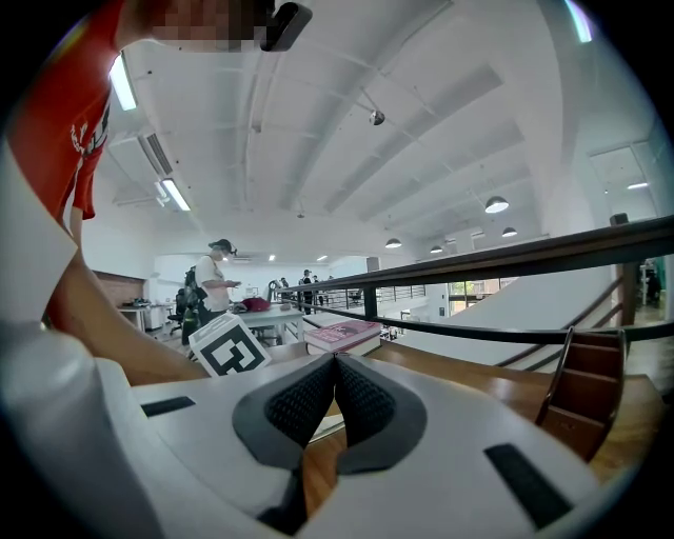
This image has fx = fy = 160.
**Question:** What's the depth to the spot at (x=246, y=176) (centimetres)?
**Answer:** That's 267.6cm.

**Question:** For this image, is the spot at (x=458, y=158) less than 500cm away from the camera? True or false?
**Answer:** True

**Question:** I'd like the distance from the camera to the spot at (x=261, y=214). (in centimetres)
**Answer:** The depth is 425.8cm.

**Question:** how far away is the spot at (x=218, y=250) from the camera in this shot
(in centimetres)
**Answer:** 159.7cm, roughly.

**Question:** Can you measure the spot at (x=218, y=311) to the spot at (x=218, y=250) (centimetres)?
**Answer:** Close to 71.9cm.

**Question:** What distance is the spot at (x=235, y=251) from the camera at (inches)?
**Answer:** 69.0in, roughly.

